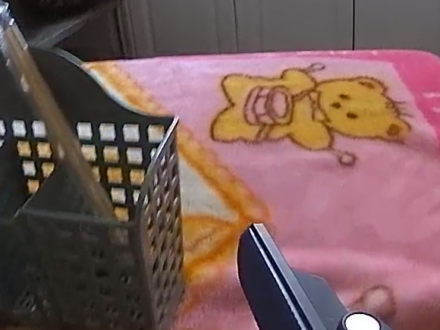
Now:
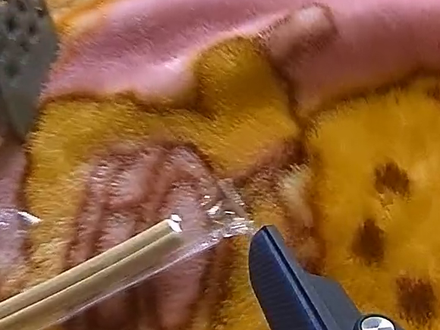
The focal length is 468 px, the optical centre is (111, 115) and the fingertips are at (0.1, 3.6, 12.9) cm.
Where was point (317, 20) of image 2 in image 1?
[382, 302]
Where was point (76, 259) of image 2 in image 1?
out of view
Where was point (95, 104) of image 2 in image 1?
out of view
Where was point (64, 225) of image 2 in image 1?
out of view
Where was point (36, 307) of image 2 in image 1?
out of view
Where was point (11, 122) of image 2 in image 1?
out of view
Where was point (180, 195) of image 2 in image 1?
out of view
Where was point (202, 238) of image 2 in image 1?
out of view
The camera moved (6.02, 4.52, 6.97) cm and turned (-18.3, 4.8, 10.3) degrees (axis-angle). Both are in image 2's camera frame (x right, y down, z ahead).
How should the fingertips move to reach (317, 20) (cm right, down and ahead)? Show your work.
Same point in image 1: (382, 302)
Lens distortion: too large to triangulate
Estimated depth ≈ 18.3 cm
Right of the camera ≈ 8.8 cm
Down from the camera ≈ -4.0 cm
Offset = (right, down, depth) - fingertips = (8.8, -4.0, 18.3) - (0.1, 3.6, 12.9) = (8.7, -7.6, 5.4) cm
Between the fingers? no
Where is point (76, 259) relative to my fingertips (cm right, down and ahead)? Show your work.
Same point in image 1: out of view, so can't triangulate
Estimated depth ≈ 15.5 cm
Right of the camera ≈ -1.2 cm
Down from the camera ≈ 5.0 cm
Offset = (right, down, depth) - fingertips = (-1.2, 5.0, 15.5) - (0.1, 3.6, 12.9) = (-1.3, 1.4, 2.6) cm
Between the fingers? no
